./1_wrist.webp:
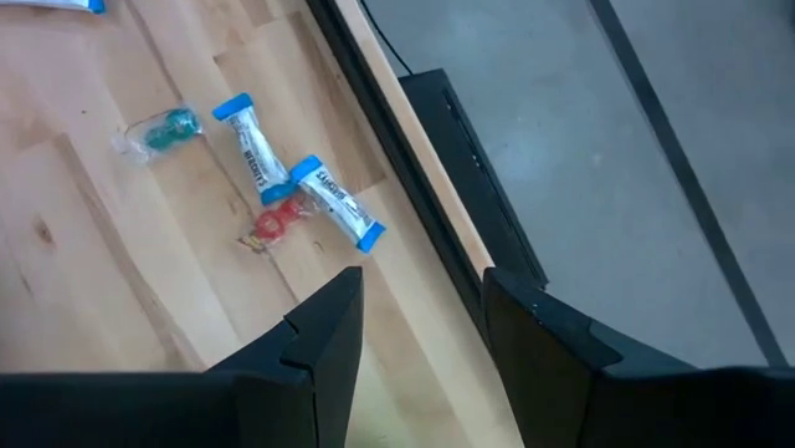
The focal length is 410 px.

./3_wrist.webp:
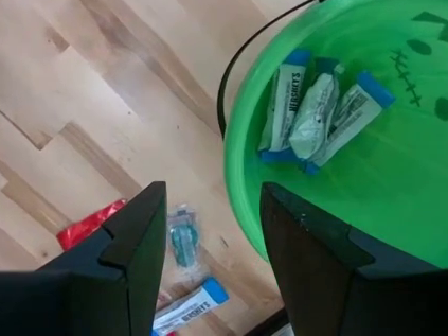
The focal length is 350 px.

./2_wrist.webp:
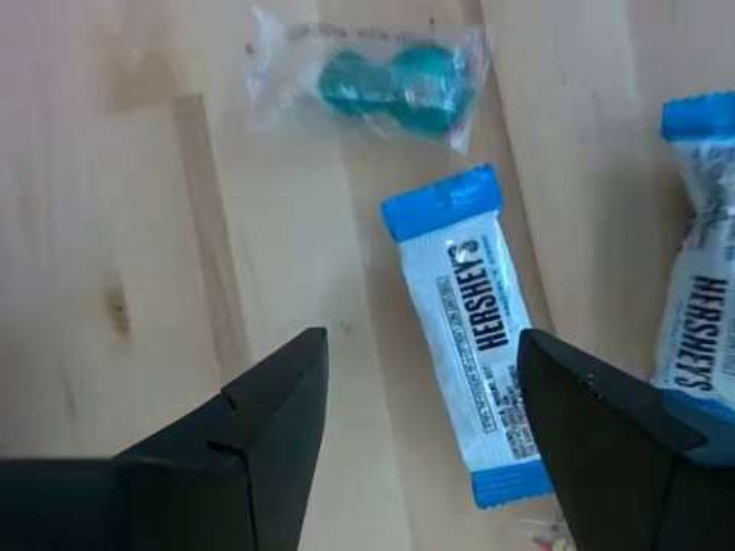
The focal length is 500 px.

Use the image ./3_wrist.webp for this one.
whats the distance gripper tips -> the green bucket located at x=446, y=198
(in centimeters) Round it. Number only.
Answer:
18
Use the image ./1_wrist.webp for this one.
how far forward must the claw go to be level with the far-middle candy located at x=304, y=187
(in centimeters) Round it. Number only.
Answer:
23
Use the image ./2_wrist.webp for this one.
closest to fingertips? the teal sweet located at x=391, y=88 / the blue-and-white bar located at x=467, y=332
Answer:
blue-and-white bar
